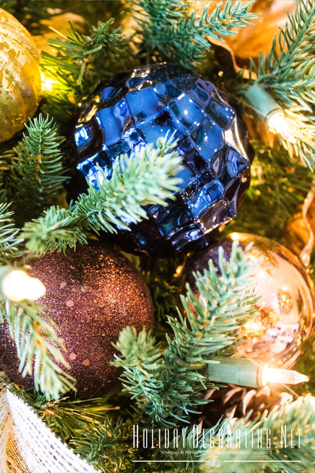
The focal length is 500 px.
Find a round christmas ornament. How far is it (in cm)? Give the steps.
Position in the image: (196, 146)
Endpoints: (113, 79), (225, 222)
Size in pixels = sqrt((225 - 113)^2 + (222 - 79)^2) = 182 px
Real size ≈ 7.8 cm
Depth = focal length * real size / size in pixels = 500 * 7.8 / 182 = 21.4 cm
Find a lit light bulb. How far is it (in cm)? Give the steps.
Position in the image: (250, 373)
Endpoints: (207, 368), (308, 378)
Size in pixels = sqrt((308 - 207)^2 + (378 - 368)^2) = 101 px
Real size ≈ 3.9 cm
Depth = focal length * real size / size in pixels = 500 * 3.9 / 101 = 19.3 cm
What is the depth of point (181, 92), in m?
0.21
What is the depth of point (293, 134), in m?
0.23
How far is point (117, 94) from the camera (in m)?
0.22
